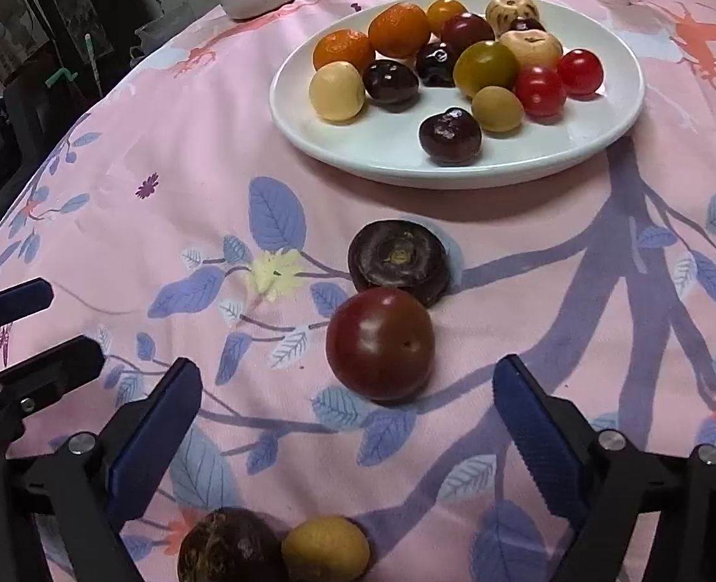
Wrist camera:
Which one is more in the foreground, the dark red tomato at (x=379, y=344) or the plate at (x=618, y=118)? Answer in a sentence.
The dark red tomato at (x=379, y=344) and the plate at (x=618, y=118) differ in depth, and the closer of them is the dark red tomato.
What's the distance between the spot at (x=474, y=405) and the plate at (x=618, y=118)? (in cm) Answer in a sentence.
Measured point to point, the spot at (x=474, y=405) and the plate at (x=618, y=118) are 16.2 centimeters apart.
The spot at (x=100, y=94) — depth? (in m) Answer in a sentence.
Measured from the camera, the spot at (x=100, y=94) is 1.344 meters away.
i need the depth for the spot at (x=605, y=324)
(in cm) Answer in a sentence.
The distance between the lens and the spot at (x=605, y=324) is 13.8 centimeters.
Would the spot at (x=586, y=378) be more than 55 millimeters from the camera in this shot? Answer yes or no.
Yes.
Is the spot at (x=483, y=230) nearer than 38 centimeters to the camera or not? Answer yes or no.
Yes.
